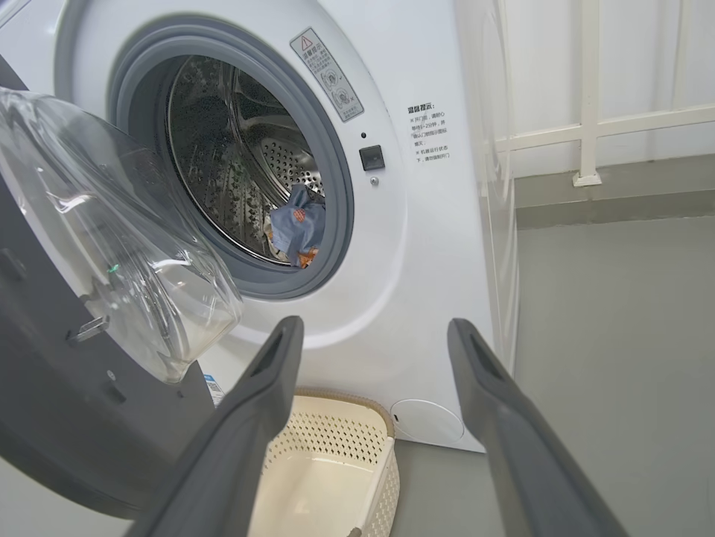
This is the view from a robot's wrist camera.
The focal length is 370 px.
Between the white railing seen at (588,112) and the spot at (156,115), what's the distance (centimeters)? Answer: ~95.6 cm
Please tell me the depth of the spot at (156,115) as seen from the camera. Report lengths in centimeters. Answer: ~45.4 cm
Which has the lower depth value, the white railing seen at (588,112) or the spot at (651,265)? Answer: the spot at (651,265)
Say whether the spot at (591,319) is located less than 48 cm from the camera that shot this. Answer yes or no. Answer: no
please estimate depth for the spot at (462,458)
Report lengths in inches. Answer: ~20.3 in
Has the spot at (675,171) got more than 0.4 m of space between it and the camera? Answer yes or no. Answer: yes
